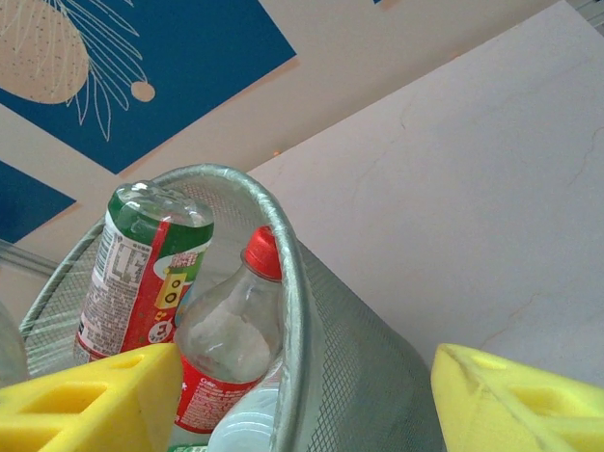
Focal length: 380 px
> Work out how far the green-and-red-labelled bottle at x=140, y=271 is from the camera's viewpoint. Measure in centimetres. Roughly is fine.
Looks like 21 centimetres.
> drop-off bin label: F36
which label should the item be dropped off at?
F36
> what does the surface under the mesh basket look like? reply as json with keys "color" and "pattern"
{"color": "white", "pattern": "faint marble-like veins"}
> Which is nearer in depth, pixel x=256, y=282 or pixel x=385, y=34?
Pixel x=256, y=282 is nearer the lens.
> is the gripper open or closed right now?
it's open
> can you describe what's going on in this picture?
a gripper with yellow fingers is held over a silvery mesh basket with a can and a clear red-capped bottle in it, along with other items. the basket is on a pale, marble-looking surface. behind it is a light wall with blue artwork that has line-drawn leaves and beige shapes.
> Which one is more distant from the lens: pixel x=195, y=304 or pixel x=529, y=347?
Pixel x=529, y=347, I'd say.
